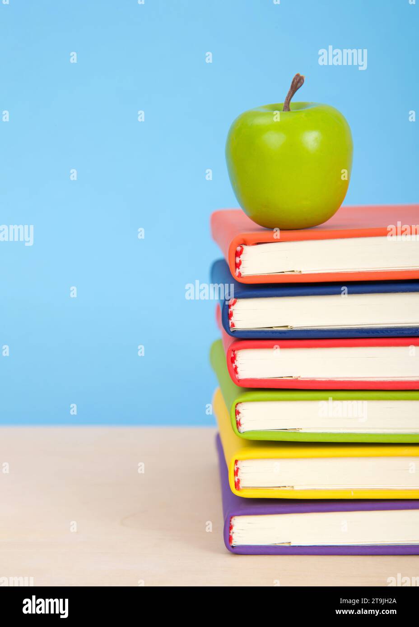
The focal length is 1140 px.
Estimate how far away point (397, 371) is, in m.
0.64
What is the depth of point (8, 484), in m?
0.74
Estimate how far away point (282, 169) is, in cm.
62.7
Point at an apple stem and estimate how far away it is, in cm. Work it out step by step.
Pixel: (293, 90)
Edges: (283, 110), (300, 74)
Size in pixels = √((300 − 283)² + (110 − 74)²) = 40 px
Real size ≈ 2.3 cm
Distance = focal length × real size ÷ size in pixels = 1140 × 2.3 ÷ 40 = 65.5 cm
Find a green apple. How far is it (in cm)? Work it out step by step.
Pixel: (290, 162)
Edges: (280, 227), (302, 76)
Size in pixels = √((302 − 280)² + (227 − 76)²) = 153 px
Real size ≈ 8.4 cm
Distance = focal length × real size ÷ size in pixels = 1140 × 8.4 ÷ 153 = 62.6 cm
